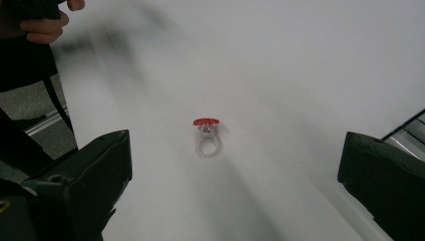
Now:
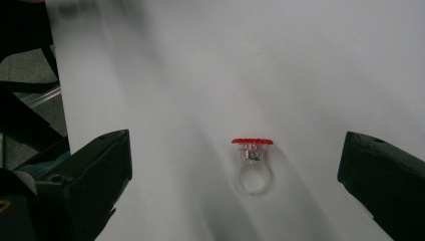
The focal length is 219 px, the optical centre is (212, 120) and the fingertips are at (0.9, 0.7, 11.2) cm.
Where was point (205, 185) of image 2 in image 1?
[177, 154]
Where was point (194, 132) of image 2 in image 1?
[169, 122]
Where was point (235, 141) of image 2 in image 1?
[194, 122]
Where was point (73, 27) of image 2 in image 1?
[73, 60]
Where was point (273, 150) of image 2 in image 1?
[220, 126]
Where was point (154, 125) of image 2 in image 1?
[141, 122]
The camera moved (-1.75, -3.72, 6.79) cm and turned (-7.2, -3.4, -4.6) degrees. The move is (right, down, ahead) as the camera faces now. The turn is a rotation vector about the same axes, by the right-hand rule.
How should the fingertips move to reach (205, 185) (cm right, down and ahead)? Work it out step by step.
Match in image 1: (177, 154)
Lens distortion: small
Corrected for the turn = (177, 154) rotated by (7.2, 3.4, 4.6) degrees = (189, 124)
Parallax in y = 124 - 185 = -61 px
Pixels from centre = 124 - 120 = 4 px
Depth = (focal length × move down - pixels from centre × move ahead) / parallax = (219 × (-3.72) - 4 × 6.79) / (-61) = (-814.68 - 27.16) / (-61) = -841.84 / (-61) = 13.8 cm
Right of the camera = (x - centre x) × depth / focal length = (205 - 212) × 13.8 / 219 = -0.4 cm
Down from the camera = (y - centre y) × depth / focal length = (185 - 120) × 13.8 / 219 = 4.1 cm
From the fingertips = (right, down, depth) - fingertips = (-0.4, 4.1, 13.8) - (0.9, 0.7, 11.2) = (-1.3, 3.4, 2.6) cm
Between the fingers? no
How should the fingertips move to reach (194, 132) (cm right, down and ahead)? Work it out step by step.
Match in image 1: (169, 122)
Lens distortion: small
Corrected for the turn = (169, 122) rotated by (7.2, 3.4, 4.6) degrees = (183, 92)
Parallax in y = 92 - 132 = -40 px
Pixels from centre = 92 - 120 = -28 px
Depth = (focal length × move down - pixels from centre × move ahead) / parallax = (219 × (-3.72) - (-28) × 6.79) / (-40) = (-814.68 - (-190.12)) / (-40) = -624.56 / (-40) = 15.6 cm
Right of the camera = (x - centre x) × depth / focal length = (194 - 212) × 15.6 / 219 = -1.3 cm
Down from the camera = (y - centre y) × depth / focal length = (132 - 120) × 15.6 / 219 = 0.9 cm
From the fingertips = (right, down, depth) - fingertips = (-1.3, 0.9, 15.6) - (0.9, 0.7, 11.2) = (-2.2, 0.2, 4.4) cm
Between the fingers? no
